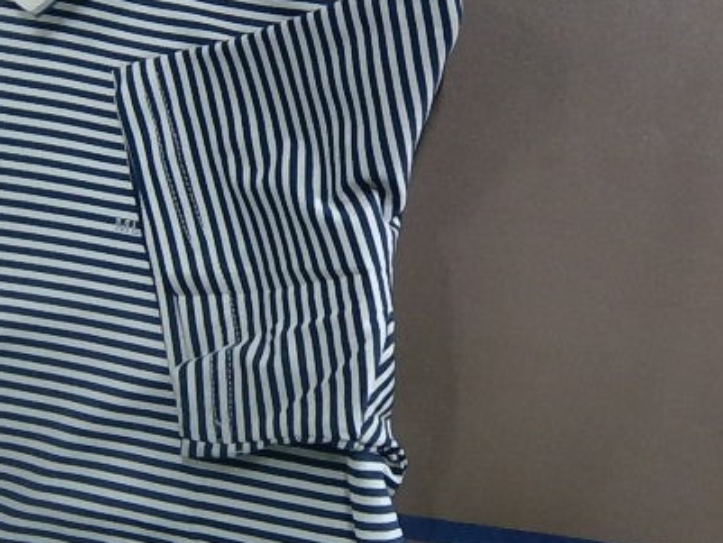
Input: Estimate how far from the lens point <188, 92> is. No need to be exact.
Output: 354 millimetres
Input: Need depth of point <379, 462> from the camera. No need to be exact.
Output: 321 millimetres
Input: Estimate the distance from the camera to point <27, 441>. No need to be exact.
Output: 357 millimetres
Input: Point <480, 404>: less than 430 millimetres from camera? Return a boolean.
Output: True
Input: What's the distance from my viewpoint to point <260, 399>? No need to be exact.
Output: 328 millimetres
Input: Please verify whether the lens is less than 500 millimetres from point <119, 101>. Return a boolean.
Output: True
